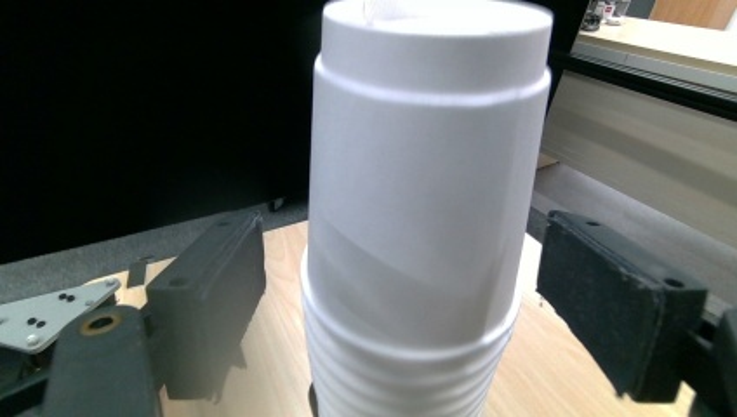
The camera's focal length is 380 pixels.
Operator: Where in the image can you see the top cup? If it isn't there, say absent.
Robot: [426, 174]
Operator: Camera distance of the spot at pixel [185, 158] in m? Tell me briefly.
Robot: 1.20 m or so.
